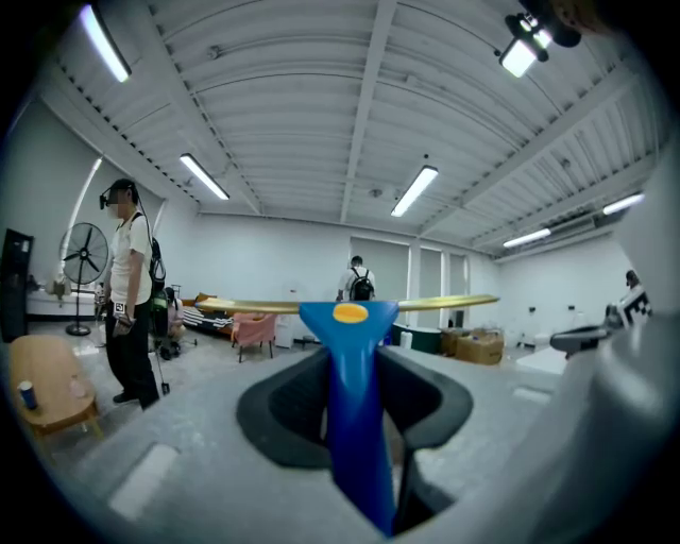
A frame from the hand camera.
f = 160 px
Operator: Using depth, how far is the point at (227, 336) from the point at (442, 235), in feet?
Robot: 17.7 feet
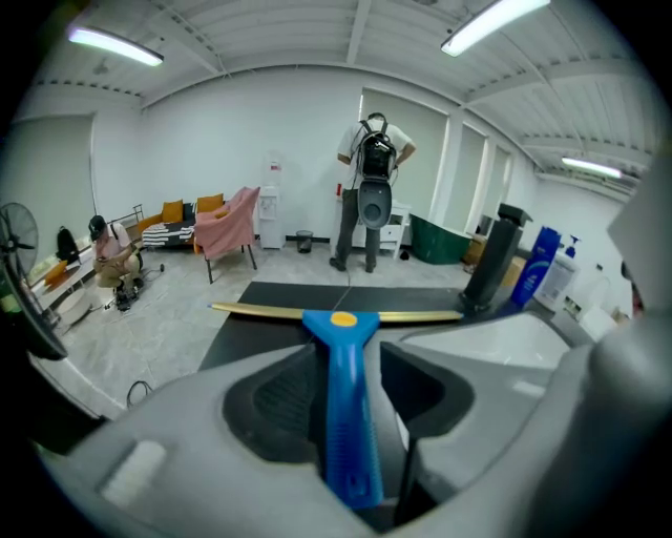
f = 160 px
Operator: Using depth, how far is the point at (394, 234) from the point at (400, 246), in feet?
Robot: 2.1 feet
